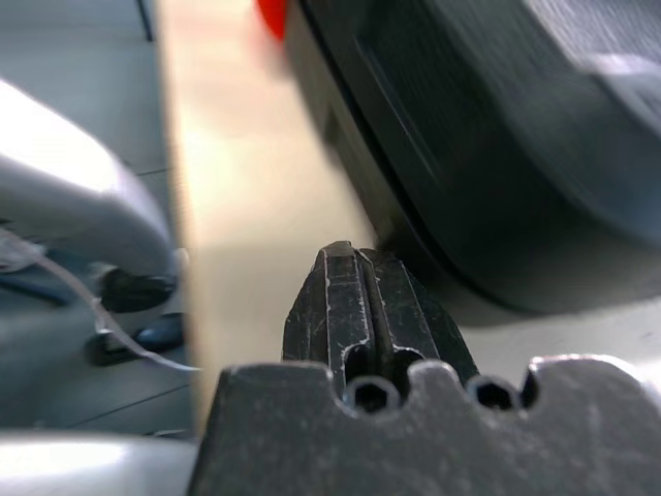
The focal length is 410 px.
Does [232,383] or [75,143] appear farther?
[75,143]

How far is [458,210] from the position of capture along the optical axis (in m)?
0.08

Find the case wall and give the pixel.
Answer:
(495, 133)

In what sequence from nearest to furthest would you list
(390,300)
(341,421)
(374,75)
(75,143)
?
(341,421)
(390,300)
(374,75)
(75,143)

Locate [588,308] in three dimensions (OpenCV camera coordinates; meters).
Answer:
(0.062, 0.015, 0.095)

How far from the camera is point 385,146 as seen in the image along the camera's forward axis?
3.65 inches

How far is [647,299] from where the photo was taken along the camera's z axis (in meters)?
0.09

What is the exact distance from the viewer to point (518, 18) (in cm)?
8.1

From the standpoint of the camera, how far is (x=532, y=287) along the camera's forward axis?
0.09 m

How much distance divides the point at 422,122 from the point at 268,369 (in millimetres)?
57

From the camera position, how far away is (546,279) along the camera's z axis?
0.09m

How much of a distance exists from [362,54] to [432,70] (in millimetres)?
23

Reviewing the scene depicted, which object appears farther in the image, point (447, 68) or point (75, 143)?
point (75, 143)

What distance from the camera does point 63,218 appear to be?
0.33 metres

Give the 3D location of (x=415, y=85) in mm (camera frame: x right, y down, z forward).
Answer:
(19, -33, 84)

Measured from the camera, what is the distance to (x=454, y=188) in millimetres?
79

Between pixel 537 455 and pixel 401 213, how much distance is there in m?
0.06
